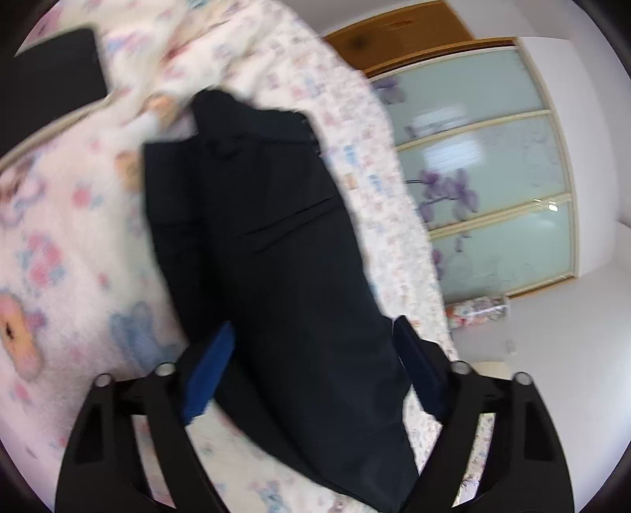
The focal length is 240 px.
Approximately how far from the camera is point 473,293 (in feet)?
6.865

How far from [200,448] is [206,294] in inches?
3.13

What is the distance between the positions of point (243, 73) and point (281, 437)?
0.308 meters

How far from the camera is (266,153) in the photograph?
15.4 cm

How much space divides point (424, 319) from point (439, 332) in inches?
13.82

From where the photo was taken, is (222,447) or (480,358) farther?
(480,358)

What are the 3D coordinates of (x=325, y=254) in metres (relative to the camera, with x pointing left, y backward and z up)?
(-0.008, -0.190, 0.002)

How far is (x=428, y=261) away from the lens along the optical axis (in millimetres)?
1191

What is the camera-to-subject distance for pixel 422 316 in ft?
2.704

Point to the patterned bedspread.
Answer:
(66, 245)

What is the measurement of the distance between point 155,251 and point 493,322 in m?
2.572

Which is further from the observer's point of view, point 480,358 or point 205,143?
point 480,358

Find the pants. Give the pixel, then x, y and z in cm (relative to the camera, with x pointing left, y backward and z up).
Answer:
[272,245], at (2.6, -14.6, 0.7)

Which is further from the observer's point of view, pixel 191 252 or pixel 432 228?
pixel 432 228

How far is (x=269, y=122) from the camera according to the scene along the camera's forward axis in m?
0.165

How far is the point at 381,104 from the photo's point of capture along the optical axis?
183.1cm

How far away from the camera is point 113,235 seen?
0.236 ft

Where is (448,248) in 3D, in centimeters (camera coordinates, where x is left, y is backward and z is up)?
(-127.5, -206.2, 9.0)

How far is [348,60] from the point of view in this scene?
5.939 feet
